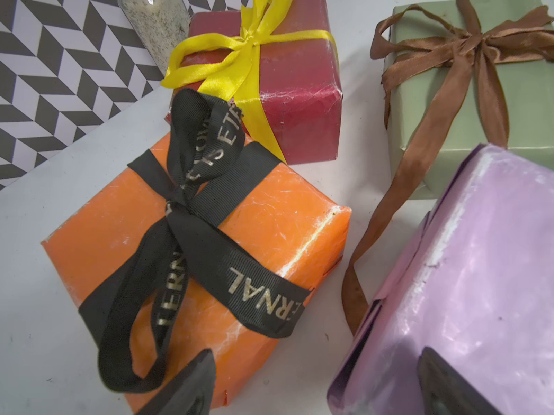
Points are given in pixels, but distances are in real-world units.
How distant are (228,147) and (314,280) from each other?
0.316ft

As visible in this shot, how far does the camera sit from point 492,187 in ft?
0.33

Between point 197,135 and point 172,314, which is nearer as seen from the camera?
point 172,314

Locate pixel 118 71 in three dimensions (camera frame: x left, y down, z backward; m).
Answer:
(0.199, -0.161, -0.316)

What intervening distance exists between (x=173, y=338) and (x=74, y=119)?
1.083 ft

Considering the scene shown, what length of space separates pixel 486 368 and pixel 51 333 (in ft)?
1.01

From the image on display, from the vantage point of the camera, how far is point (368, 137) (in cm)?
24.3

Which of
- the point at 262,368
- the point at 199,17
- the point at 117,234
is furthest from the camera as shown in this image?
the point at 199,17

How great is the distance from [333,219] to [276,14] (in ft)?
0.62

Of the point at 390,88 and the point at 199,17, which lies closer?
the point at 390,88

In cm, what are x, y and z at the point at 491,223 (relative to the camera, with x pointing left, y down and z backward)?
(-9.6, 0.7, -9.6)

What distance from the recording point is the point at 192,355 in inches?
4.23

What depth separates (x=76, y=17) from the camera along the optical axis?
270mm

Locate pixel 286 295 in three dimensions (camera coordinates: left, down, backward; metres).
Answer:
(-0.006, 0.042, -0.117)

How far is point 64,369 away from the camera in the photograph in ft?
0.65

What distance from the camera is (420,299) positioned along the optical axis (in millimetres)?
88

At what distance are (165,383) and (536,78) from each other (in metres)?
0.30

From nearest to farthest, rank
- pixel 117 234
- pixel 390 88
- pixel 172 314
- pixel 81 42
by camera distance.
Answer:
pixel 172 314 < pixel 117 234 < pixel 390 88 < pixel 81 42

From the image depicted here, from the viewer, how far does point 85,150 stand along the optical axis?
0.32 meters

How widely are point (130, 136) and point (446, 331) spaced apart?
0.37 metres

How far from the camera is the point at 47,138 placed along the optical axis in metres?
0.31

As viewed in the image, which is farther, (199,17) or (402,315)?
(199,17)

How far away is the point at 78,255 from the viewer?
14.1 cm
